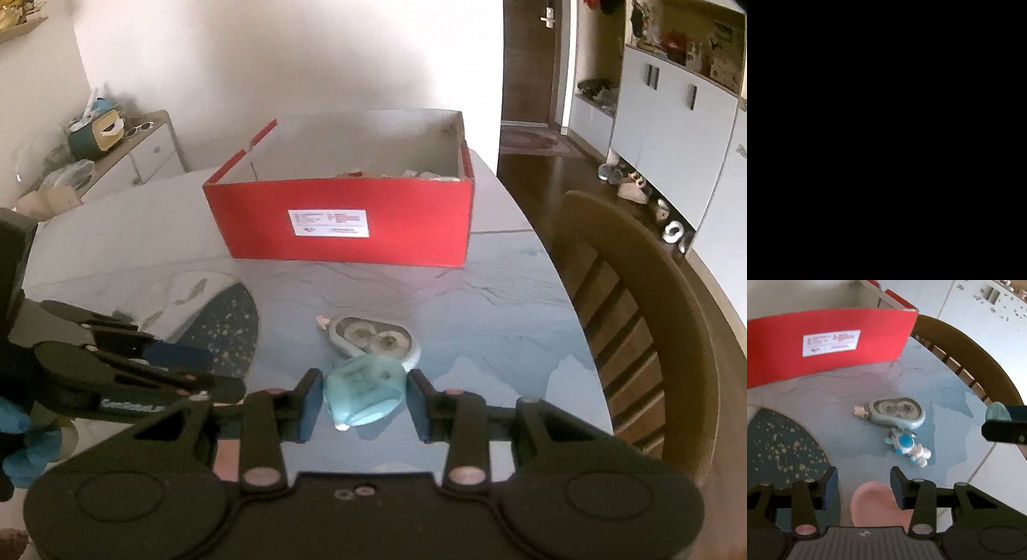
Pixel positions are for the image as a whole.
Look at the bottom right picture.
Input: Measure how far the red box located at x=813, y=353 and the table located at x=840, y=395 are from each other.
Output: About 71 millimeters.
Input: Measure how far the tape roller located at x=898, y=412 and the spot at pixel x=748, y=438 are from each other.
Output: About 195 millimeters.
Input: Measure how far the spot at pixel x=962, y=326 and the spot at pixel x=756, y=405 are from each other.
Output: About 1951 millimeters.
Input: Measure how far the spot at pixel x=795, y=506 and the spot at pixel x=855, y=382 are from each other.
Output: About 242 millimeters.
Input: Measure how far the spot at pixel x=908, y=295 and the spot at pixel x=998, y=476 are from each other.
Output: About 2228 millimeters.
